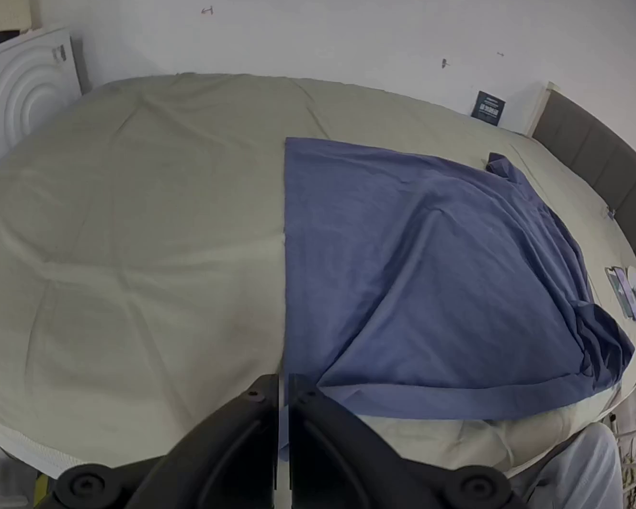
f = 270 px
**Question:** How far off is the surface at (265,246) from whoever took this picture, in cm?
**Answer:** Approx. 29.7 cm

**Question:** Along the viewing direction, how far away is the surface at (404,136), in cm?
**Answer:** Approx. 58.7 cm

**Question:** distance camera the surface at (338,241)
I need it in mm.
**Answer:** Approx. 318 mm

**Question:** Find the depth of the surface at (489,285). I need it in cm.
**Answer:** Approx. 32.2 cm

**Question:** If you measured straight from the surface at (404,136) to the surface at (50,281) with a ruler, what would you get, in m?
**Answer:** Approx. 0.706 m

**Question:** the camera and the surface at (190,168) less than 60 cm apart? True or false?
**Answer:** True

